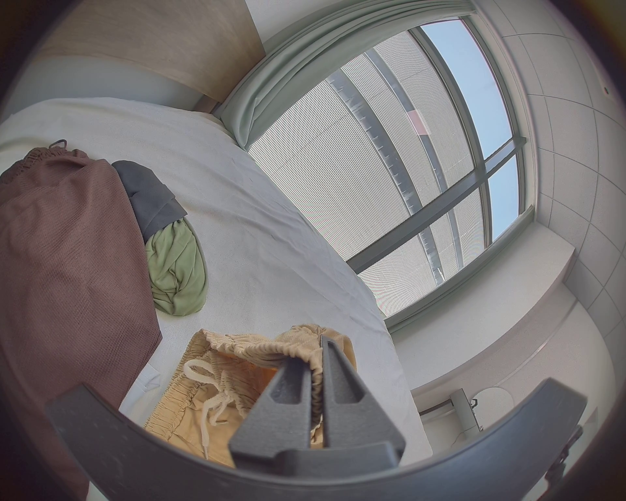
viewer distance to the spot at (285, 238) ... 0.638 m.
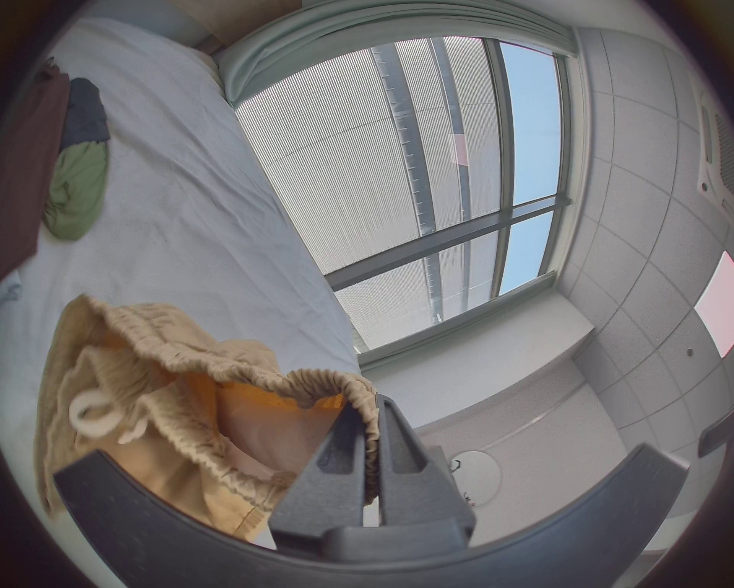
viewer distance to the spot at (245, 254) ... 0.513 m.
